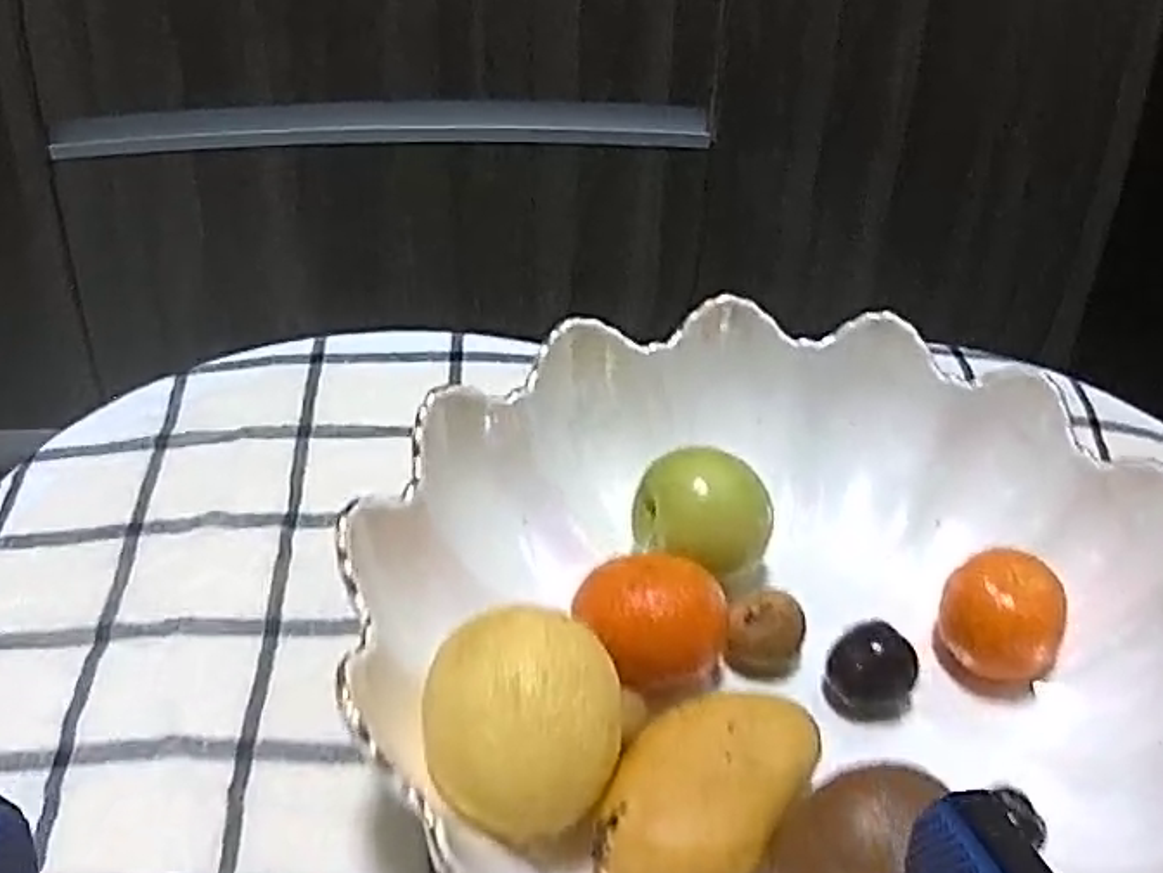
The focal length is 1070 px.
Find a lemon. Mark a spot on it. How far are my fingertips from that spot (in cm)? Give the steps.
Where the fingertips would meet: at (468, 775), depth ≈ 13.1 cm
Lemon: at (516, 683), depth ≈ 26.8 cm
Forward = object depth - fingertip depth = 26.8 - 13.1 = 13.7 cm
Right of the fingertips ≈ 1.2 cm
Down from the fingertips ≈ 1.2 cm
Straight-line distance = √(forward² + right² + down²) = √(13.7² + 1.2² + 1.2²) = 13.8 cm
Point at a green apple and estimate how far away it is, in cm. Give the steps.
Location: (700, 503)
Edges: (639, 486), (771, 530)
Size in pixels = √((771 - 639)² + (530 - 486)²) = 139 px
Physical size ≈ 4.7 cm
Distance = focal length · physical size / size in pixels = 1070 · 4.7 / 139 = 36.2 cm
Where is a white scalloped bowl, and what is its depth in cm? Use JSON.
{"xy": [892, 465], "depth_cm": 38.6}
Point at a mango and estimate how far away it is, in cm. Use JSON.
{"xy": [708, 776], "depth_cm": 26.8}
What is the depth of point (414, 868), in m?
0.30
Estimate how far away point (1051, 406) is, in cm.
35.2
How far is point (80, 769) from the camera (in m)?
0.32
